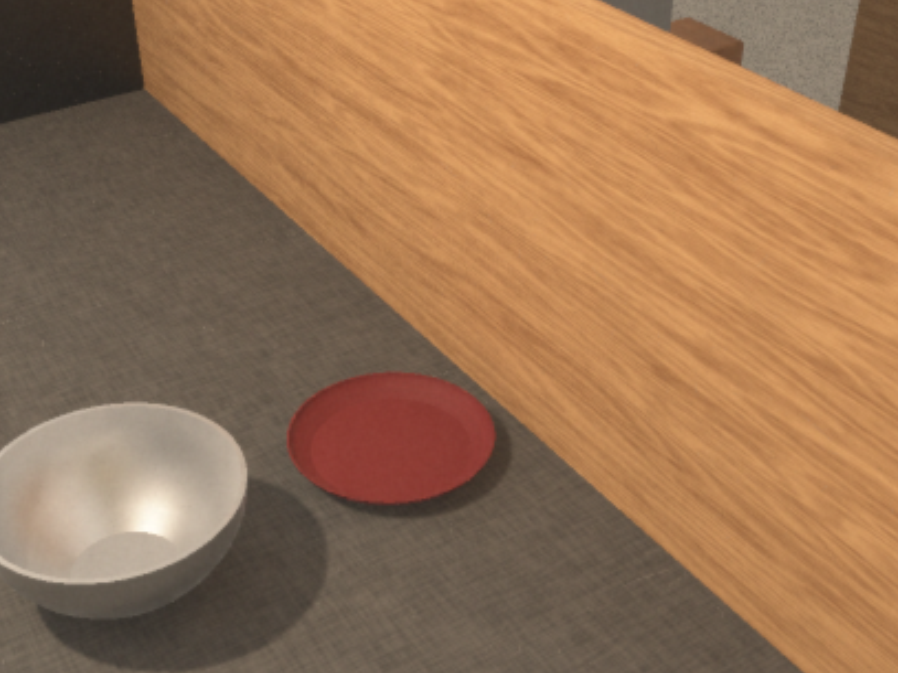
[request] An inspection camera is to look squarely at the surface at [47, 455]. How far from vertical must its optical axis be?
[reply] 73 deg
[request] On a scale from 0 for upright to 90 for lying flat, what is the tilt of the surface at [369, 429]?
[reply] 90 deg
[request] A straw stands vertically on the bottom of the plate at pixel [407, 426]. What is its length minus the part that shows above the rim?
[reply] 0.5 inches
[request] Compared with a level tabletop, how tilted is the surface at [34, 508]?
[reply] 54 deg
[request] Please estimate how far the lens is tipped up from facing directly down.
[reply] 56 deg
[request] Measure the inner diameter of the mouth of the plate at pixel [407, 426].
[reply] 5.6 inches
